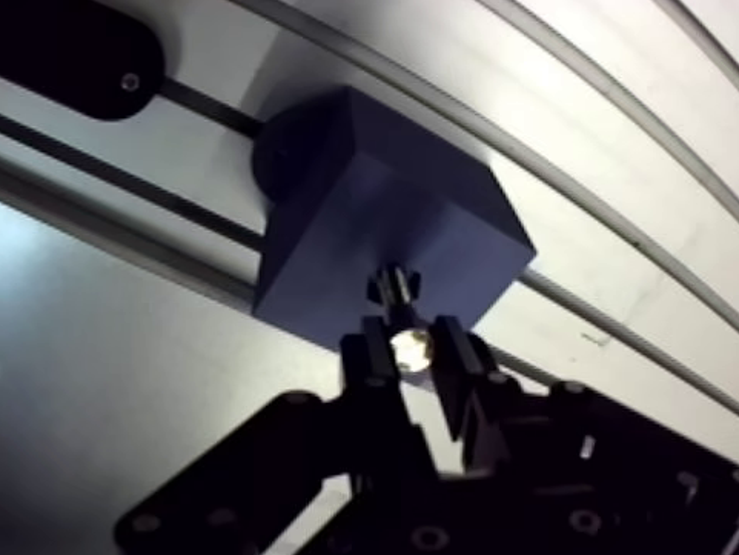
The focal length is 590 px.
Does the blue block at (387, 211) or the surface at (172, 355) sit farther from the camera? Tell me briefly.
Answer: Looks like the surface at (172, 355).
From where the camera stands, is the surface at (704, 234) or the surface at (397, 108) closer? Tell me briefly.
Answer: the surface at (397, 108)
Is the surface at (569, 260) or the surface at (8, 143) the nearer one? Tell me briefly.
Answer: Going with the surface at (8, 143).
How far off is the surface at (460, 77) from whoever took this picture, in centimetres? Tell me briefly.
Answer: Depth: 23.3 cm.
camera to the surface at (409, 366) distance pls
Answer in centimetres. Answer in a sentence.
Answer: It's 17.3 cm away.
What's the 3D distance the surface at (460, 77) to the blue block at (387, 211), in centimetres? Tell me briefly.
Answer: Straight line: 8.2 cm.
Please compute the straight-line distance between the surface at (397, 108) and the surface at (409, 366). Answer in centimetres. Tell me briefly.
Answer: roughly 11.7 cm
